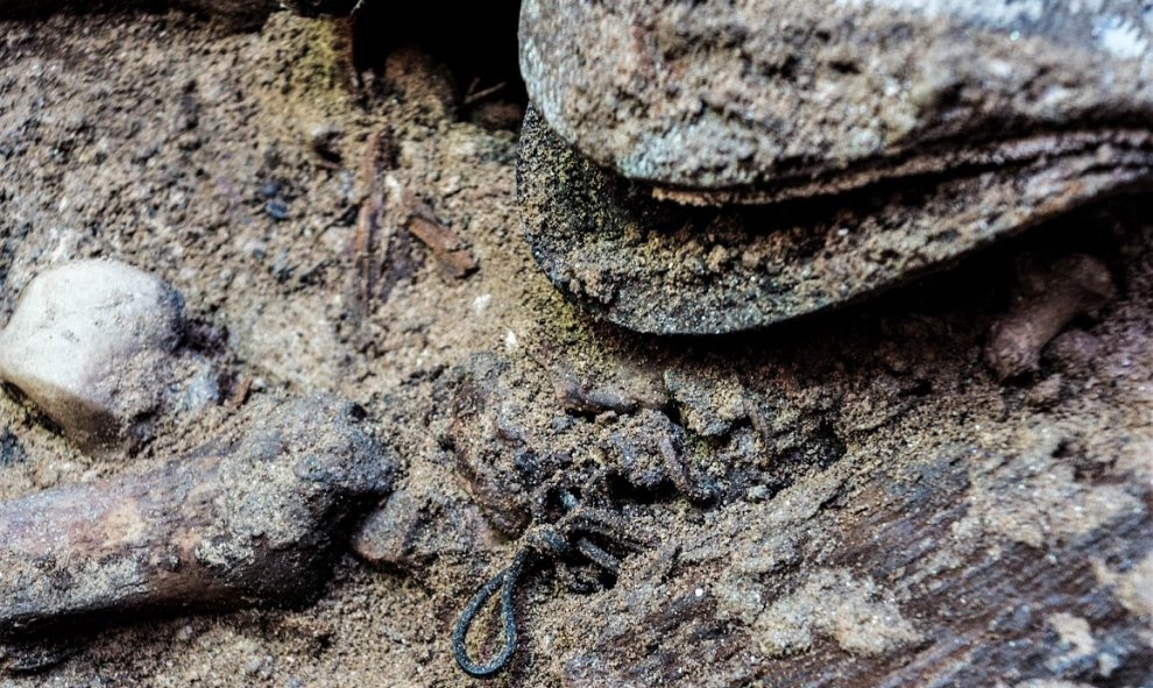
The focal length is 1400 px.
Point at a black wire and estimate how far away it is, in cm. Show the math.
Pixel: (506, 617)
Opposite edges: (469, 675), (521, 550)
Apparent size = sqrt((521 - 469)^2 + (675 - 550)^2) = 135 px
True size: about 4.7 cm
Depth = focal length * true size / apparent size = 1400 * 4.7 / 135 = 48.7 cm
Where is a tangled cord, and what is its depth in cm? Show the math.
Pixel: (531, 554)
Opposite edges: (454, 657), (603, 473)
Apparent size = sqrt((603 - 454)^2 + (657 - 473)^2) = 237 px
True size: about 8.2 cm
Depth = focal length * true size / apparent size = 1400 * 8.2 / 237 = 48.4 cm
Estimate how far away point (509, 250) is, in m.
0.557
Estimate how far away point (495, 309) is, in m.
0.550
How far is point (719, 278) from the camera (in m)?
0.458
